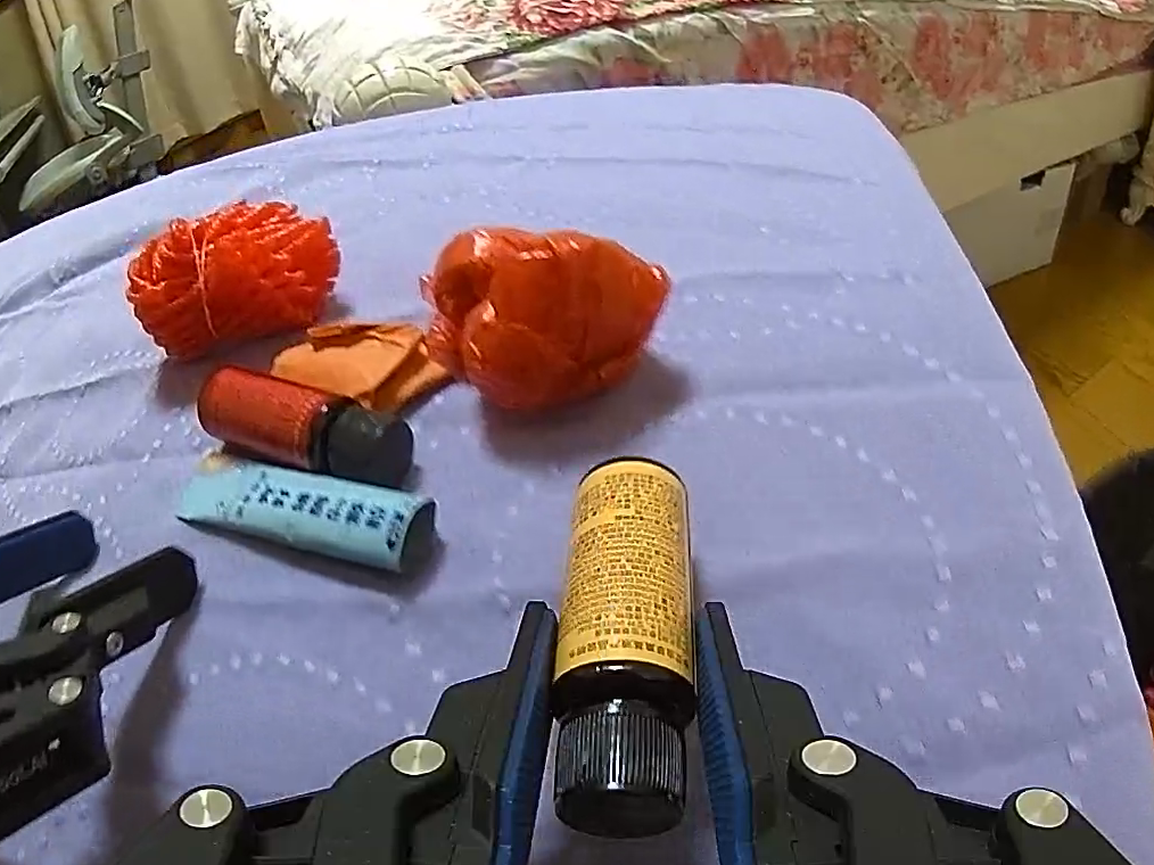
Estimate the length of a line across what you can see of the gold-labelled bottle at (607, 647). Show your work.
True size: about 2.1 cm
Endpoints: (557, 647), (692, 647)
Size in the image = 692 - 557 = 135 px
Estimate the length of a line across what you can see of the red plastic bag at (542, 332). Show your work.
True size: about 4.3 cm
Endpoints: (539, 409), (548, 234)
Size in the image = sqrt((548 - 539)^2 + (409 - 234)^2) = 175 px
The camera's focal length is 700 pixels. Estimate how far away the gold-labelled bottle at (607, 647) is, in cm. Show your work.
Depth = focal length * true size / size in the image = 700 * 2.1 / 135 = 10.9 cm
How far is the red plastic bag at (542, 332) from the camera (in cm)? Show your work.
Depth = focal length * true size / size in the image = 700 * 4.3 / 175 = 17.2 cm
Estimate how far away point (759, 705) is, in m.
0.09
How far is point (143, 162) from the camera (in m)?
1.70
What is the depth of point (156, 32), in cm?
178.1
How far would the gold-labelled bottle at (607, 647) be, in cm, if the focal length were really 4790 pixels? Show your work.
Depth = focal length * true size / size in the image = 4790 * 2.1 / 135 = 74.5 cm
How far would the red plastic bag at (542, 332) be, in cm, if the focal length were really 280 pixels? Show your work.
Depth = focal length * true size / size in the image = 280 * 4.3 / 175 = 6.9 cm
